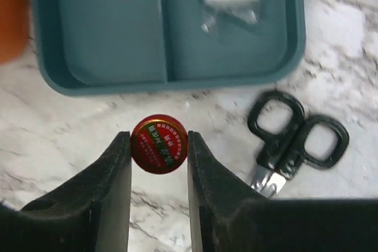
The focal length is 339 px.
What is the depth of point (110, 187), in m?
0.086
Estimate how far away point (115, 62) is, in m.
0.225
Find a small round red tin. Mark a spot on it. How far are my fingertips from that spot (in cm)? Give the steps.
Where the fingertips would meet: pixel (162, 140), depth ≈ 14.9 cm
Small round red tin: pixel (159, 147), depth ≈ 14.7 cm
Ahead = object depth − fingertip depth = 14.7 − 14.9 = -0.2 cm
Right of the fingertips ≈ -0.1 cm
Down from the fingertips ≈ 0.3 cm
Total distance = √(ahead² + right² + down²) = √((-0.2)² + (-0.1)² + 0.3²) = 0.4 cm
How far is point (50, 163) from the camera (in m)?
0.243
